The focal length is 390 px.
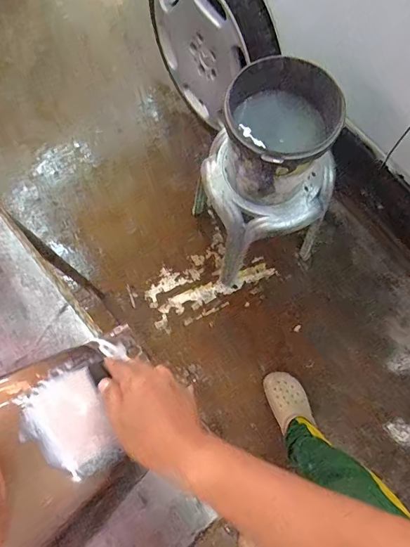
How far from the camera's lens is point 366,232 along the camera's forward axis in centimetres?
128.6

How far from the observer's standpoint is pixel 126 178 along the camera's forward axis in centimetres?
141.7

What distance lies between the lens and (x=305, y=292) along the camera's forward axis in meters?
1.295

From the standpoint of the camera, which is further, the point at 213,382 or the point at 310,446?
the point at 213,382

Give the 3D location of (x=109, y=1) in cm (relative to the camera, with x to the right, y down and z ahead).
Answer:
(-37.4, -106.9, 153.8)

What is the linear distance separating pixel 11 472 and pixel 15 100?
1.506 m

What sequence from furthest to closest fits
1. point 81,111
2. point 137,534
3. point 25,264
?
point 81,111, point 25,264, point 137,534

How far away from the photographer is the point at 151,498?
1.643 feet

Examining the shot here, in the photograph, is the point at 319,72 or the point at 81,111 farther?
the point at 81,111

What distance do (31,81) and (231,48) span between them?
884mm

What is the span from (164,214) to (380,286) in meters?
0.771

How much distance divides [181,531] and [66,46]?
5.501 feet

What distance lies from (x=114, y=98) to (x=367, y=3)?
948 mm

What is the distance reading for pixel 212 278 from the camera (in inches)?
50.98

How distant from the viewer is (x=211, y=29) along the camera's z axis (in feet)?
3.539

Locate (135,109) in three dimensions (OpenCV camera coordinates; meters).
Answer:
(-0.257, -0.604, 1.443)

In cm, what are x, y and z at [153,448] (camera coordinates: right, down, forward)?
(-4.9, 16.5, 37.1)

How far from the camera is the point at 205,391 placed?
1218 mm

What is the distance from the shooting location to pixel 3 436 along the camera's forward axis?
37.8 centimetres

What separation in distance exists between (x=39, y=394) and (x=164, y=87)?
4.256 ft

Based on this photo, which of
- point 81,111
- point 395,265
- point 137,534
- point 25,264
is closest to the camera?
point 137,534

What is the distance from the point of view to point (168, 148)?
1445 millimetres

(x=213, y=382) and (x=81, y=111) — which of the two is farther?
(x=81, y=111)
